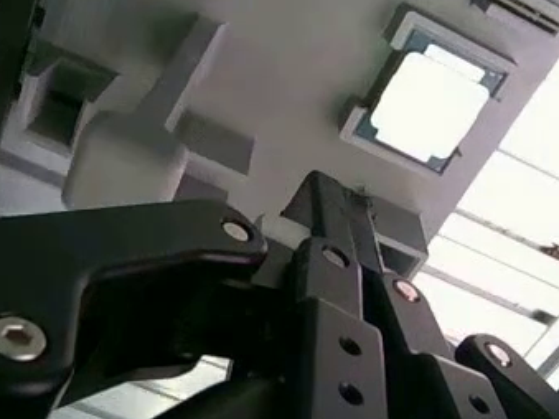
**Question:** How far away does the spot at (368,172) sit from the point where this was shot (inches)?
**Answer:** Approximately 13.0 in

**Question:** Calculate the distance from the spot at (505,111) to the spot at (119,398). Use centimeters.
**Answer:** Approximately 29.4 cm

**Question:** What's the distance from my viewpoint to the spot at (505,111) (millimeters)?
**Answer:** Approximately 310 mm

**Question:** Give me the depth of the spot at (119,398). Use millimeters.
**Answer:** Approximately 422 mm

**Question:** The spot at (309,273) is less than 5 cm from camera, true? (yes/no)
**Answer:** No

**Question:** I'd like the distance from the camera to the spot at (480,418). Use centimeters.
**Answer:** Approximately 8.8 cm

